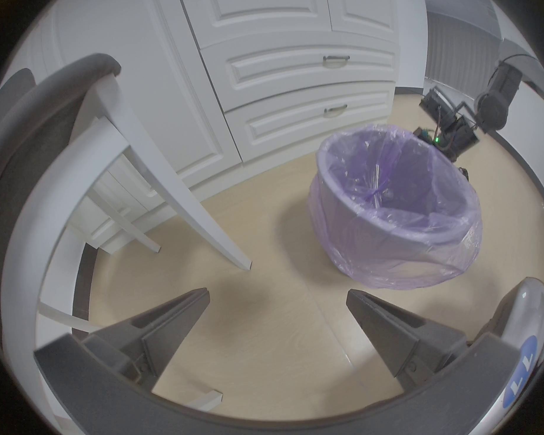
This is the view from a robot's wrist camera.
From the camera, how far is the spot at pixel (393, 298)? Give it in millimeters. around 255 millimeters
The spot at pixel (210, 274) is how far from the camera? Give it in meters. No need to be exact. around 0.39 meters
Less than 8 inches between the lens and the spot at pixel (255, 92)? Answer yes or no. no
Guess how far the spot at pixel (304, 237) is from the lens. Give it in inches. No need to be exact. around 16 inches
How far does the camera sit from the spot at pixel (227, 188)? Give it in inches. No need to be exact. around 23 inches
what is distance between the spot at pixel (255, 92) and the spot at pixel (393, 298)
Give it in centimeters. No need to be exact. around 63 centimeters
